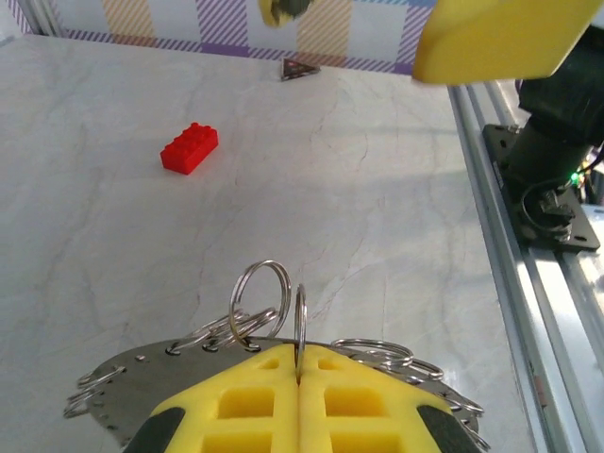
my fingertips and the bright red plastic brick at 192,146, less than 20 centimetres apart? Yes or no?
No
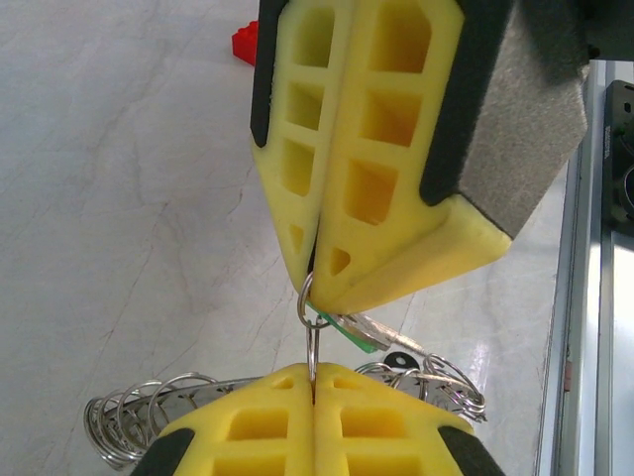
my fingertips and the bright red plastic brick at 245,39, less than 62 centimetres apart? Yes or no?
Yes
